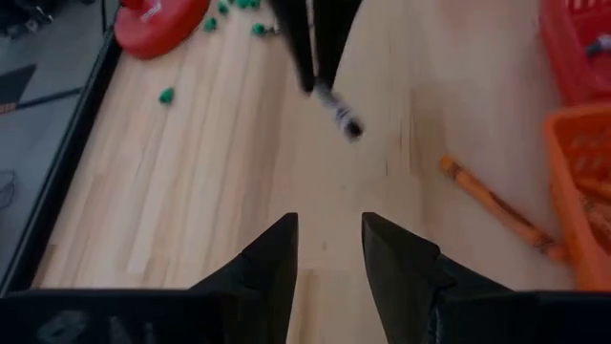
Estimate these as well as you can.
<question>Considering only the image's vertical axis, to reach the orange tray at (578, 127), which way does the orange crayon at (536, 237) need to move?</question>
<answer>up</answer>
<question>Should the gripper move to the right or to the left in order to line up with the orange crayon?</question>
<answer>right</answer>
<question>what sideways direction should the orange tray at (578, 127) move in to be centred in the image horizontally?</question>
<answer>left</answer>
